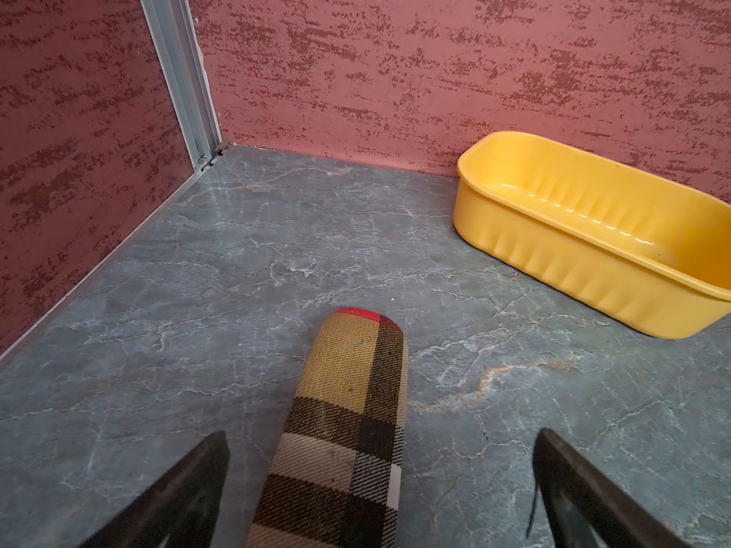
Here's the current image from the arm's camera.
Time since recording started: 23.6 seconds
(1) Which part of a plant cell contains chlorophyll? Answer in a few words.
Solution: The chloroplast
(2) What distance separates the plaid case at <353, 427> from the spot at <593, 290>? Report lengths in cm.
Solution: About 22.3 centimeters
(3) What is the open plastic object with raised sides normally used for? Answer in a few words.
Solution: Holding small items
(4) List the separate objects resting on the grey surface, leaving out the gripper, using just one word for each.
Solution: Tub, case
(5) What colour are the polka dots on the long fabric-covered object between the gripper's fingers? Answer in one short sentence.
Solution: It has a plaid pattern, not polka dots.
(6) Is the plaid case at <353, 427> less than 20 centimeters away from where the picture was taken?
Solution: Yes
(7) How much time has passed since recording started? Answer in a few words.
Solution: 23.6 seconds
